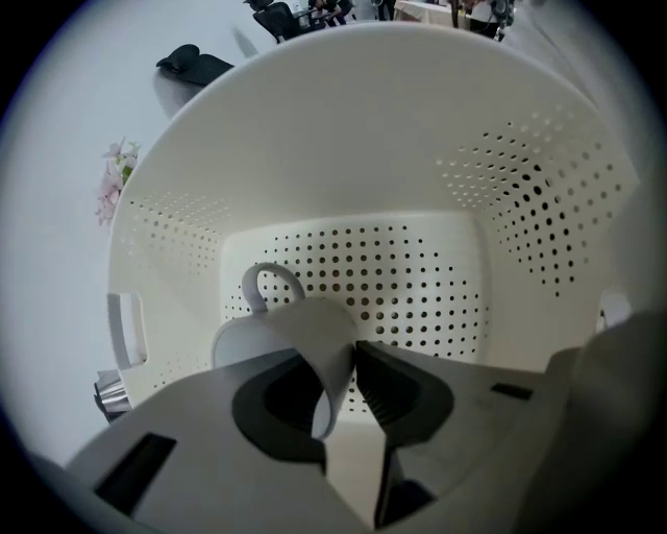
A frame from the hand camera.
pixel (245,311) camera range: 19.0 cm.
